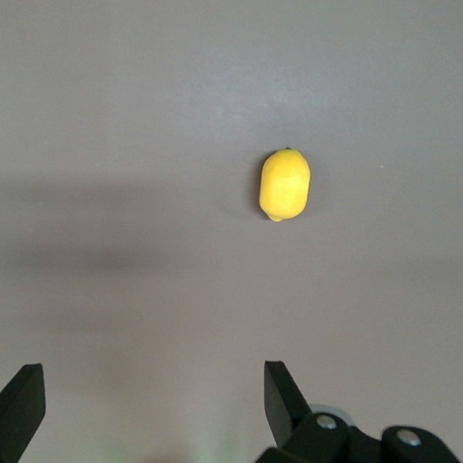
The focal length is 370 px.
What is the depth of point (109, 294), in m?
0.538
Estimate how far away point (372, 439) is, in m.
0.104
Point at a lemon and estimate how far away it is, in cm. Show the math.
Pixel: (285, 184)
Edges: (281, 220), (287, 148)
Span in pixels = √((287 - 281)² + (220 - 148)²) = 72 px
Actual span ≈ 8.8 cm
Distance from the camera = focal length · actual span / span in pixels = 370 · 8.8 / 72 = 45.2 cm
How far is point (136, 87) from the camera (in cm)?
46.7
